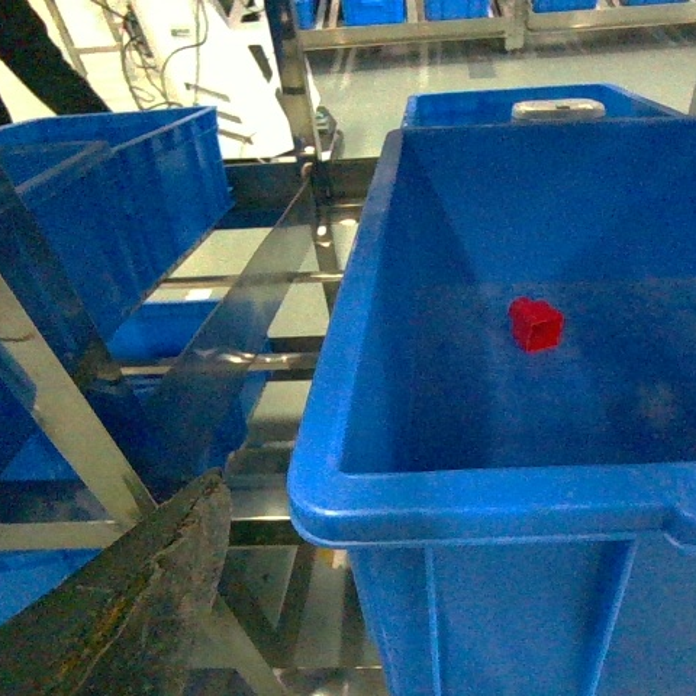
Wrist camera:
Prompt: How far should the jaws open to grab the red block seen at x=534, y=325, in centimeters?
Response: 5.1 cm, roughly.

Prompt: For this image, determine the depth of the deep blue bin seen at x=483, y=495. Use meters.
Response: Its depth is about 0.165 m.

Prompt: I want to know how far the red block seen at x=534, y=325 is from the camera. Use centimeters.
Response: It's about 52.2 cm away.

